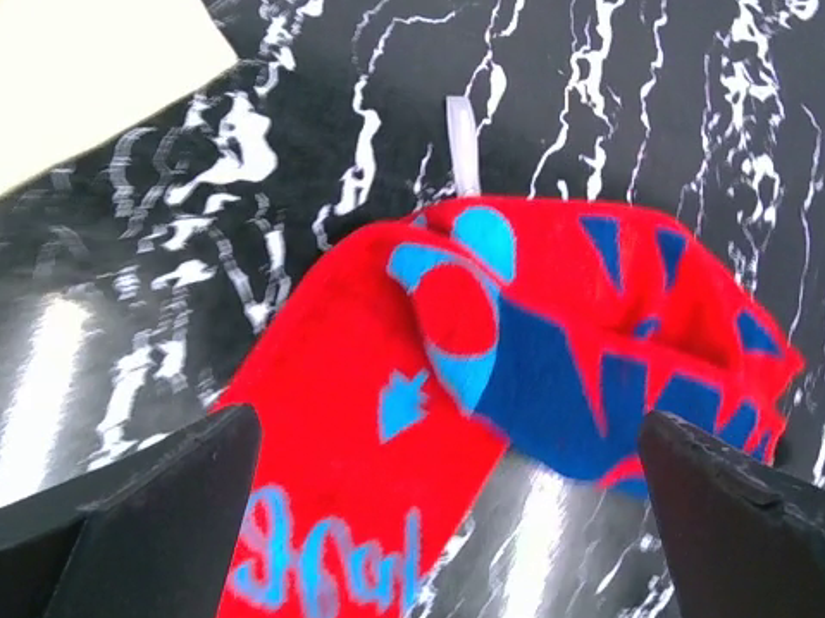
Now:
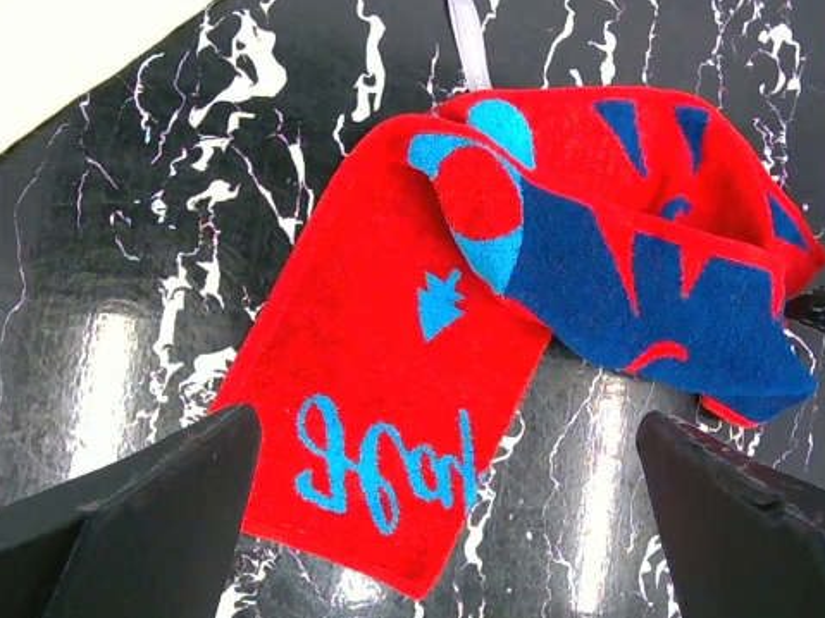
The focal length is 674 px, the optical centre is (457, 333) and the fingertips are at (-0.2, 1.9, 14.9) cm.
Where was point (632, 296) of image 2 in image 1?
[598, 415]
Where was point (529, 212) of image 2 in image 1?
[504, 332]
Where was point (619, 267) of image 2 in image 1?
[587, 386]
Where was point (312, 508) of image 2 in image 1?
[248, 601]
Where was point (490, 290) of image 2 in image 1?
[457, 400]
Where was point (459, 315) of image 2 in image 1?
[421, 416]
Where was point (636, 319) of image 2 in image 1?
[601, 438]
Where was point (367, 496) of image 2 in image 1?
[305, 592]
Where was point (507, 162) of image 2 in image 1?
[486, 278]
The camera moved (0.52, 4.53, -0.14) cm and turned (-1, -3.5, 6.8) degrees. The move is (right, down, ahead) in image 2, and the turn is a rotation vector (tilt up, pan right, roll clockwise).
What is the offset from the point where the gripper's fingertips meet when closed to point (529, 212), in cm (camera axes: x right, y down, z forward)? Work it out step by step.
Same point in image 1: (504, 332)
Lens distortion: small
Without the rotation = (504, 332) rotated by (1, 3.5, -6.8) degrees = (544, 312)
Shift in y = 312 - 212 = 100 px
Pixels from centre = 312 - 333 = -21 px
Depth = (focal length * move down - pixels from centre * move ahead) / shift = (674 * 4.53 - (-21) * (-0.14)) / 100 = (3053.22 - 2.94) / 100 = 3050.28 / 100 = 30.5 cm
Right of the camera = (x - centre x) * depth / focal length = (529 - 457) * 30.5 / 674 = 3.3 cm
Down from the camera = (y - centre y) * depth / focal length = (212 - 333) * 30.5 / 674 = -5.5 cm
From the fingertips = (right, down, depth) - fingertips = (3.3, -5.5, 30.5) - (-0.2, 1.9, 14.9) = (3.5, -7.4, 15.6) cm
Between the fingers? no
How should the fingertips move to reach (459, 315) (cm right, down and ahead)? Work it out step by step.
Same point in image 1: (421, 416)
Lens distortion: small
Without the rotation = (421, 416) rotated by (1, 3.5, -6.8) degrees = (471, 405)
Shift in y = 405 - 315 = 90 px
Pixels from centre = 405 - 333 = 72 px
Depth = (focal length * move down - pixels from centre * move ahead) / shift = (674 * 4.53 - 72 * (-0.14)) / 90 = (3053.22 - (-10.08)) / 90 = 3063.3 / 90 = 34.0 cm
Right of the camera = (x - centre x) * depth / focal length = (459 - 457) * 34.0 / 674 = 0.1 cm
Down from the camera = (y - centre y) * depth / focal length = (315 - 333) * 34.0 / 674 = -0.9 cm
From the fingertips = (right, down, depth) - fingertips = (0.1, -0.9, 34.0) - (-0.2, 1.9, 14.9) = (0.3, -2.8, 19.1) cm
Between the fingers? no
